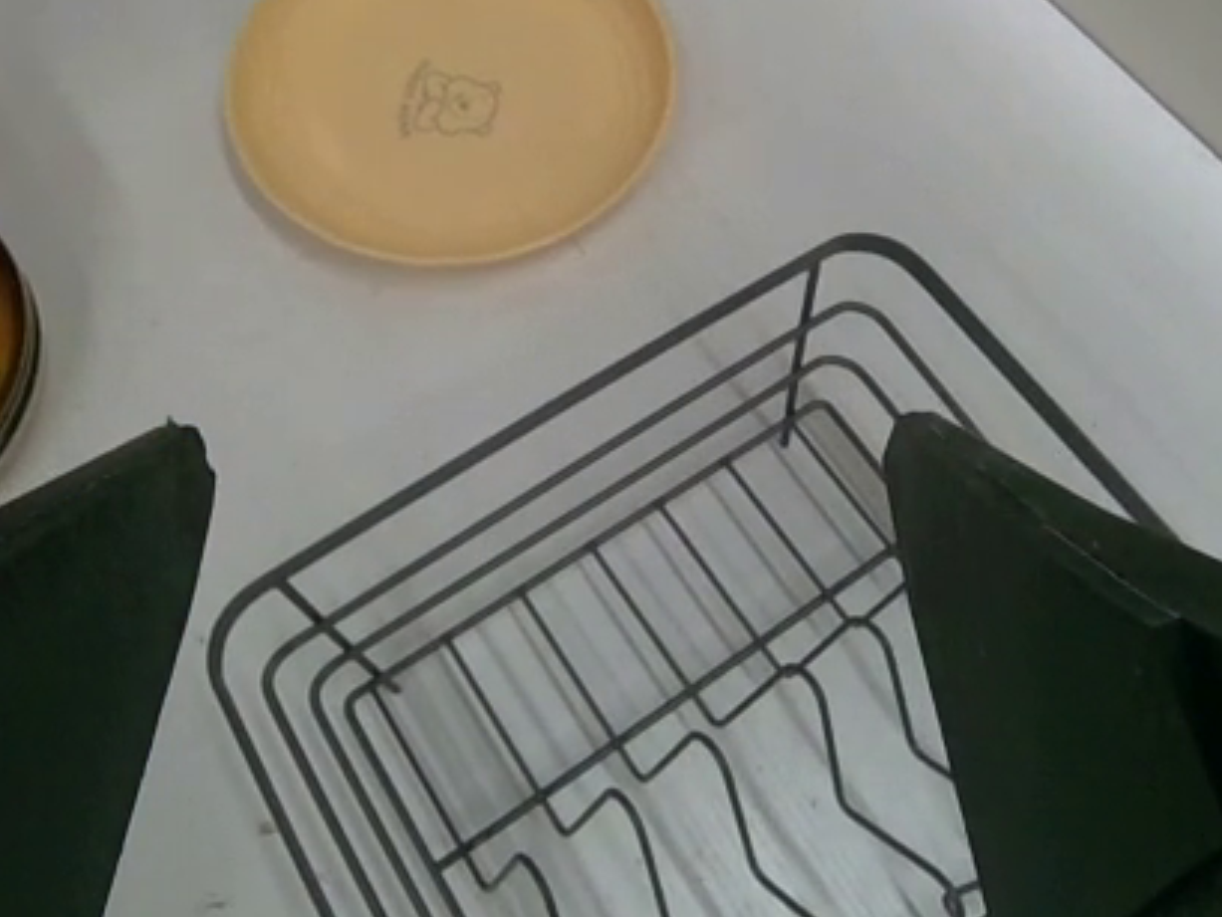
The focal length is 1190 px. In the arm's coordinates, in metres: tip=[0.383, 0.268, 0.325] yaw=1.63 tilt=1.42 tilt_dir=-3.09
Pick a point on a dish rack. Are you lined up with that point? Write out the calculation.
Dish rack: at (587, 730)
Where the gripper would land if lowered straight down: (540, 800)
Error right in the image ≈ 0.015 m
Error up in the image ≈ 0.023 m
Image right, in the arm's axes = (cos(yaw), sin(yaw)) = (cos(1.63), sin(1.63)) = (-0.059, 0.998)
Image up, in the arm's axes = (-sin(yaw), cos(yaw)) = (-0.998, -0.059)
Move = error right · image right + error up · image up = 0.015 · (-0.059, 0.998) + 0.023 · (-0.998, -0.059) = (-0.024, 0.014) m
New position = tip + move = (0.383, 0.268) + (-0.024, 0.014) = (0.359, 0.282) m
Distance to move = √((-0.024)² + 0.014²) = 0.028 m
Lined up (within 0.02 m)? 0.028 ≥ 0.02, so no
